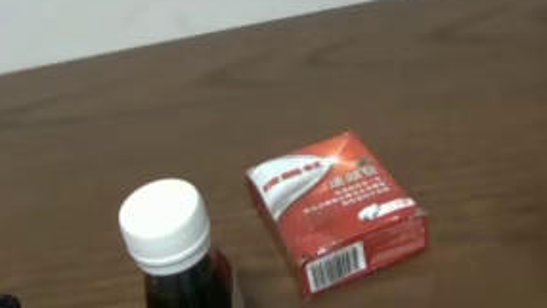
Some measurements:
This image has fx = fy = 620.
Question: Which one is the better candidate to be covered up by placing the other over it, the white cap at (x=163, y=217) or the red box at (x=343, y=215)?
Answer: the white cap

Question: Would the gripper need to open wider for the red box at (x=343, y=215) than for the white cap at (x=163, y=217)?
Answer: yes

